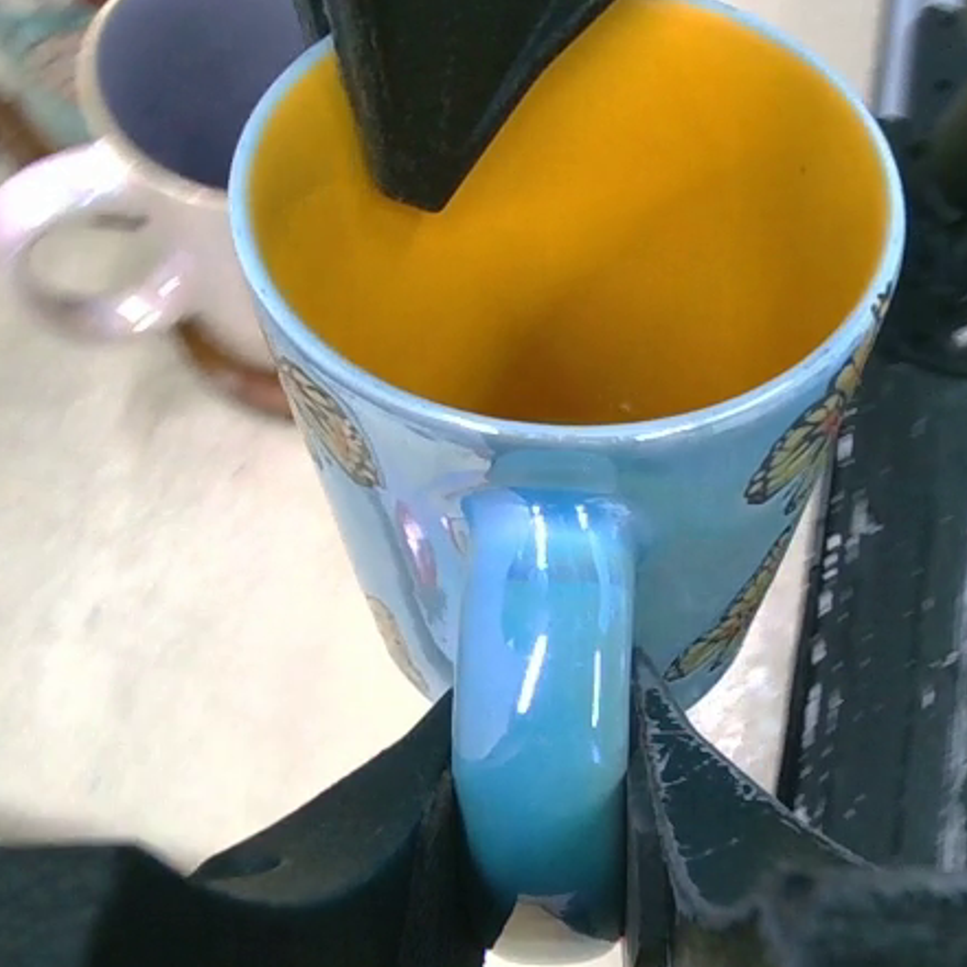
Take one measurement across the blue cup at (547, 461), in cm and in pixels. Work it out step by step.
Real size: about 7.7 cm
Opposite edges: (345, 539), (873, 337)
Size in pixels = sqrt((873 - 345)^2 + (539 - 337)^2) = 565 px
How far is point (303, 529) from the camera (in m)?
0.353
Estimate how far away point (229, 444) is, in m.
0.356
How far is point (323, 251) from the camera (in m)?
0.140
